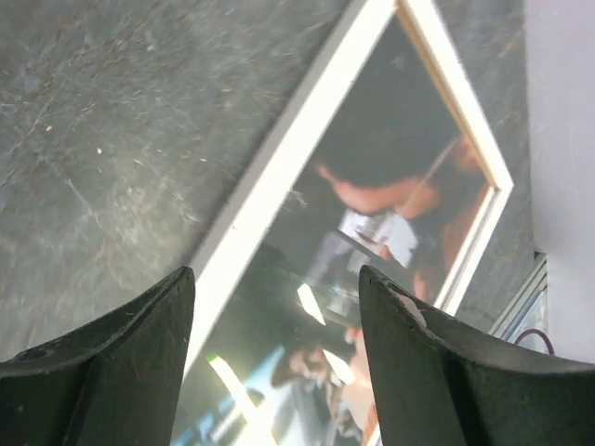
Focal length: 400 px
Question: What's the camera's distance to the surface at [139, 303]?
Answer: 10 centimeters.

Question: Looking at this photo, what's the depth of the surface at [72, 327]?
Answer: 22 centimeters.

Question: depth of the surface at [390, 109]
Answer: 36 centimeters.

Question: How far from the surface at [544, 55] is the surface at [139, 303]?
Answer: 62 centimeters.

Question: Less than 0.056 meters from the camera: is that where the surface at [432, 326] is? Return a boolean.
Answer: False

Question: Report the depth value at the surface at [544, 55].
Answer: 54 centimeters.

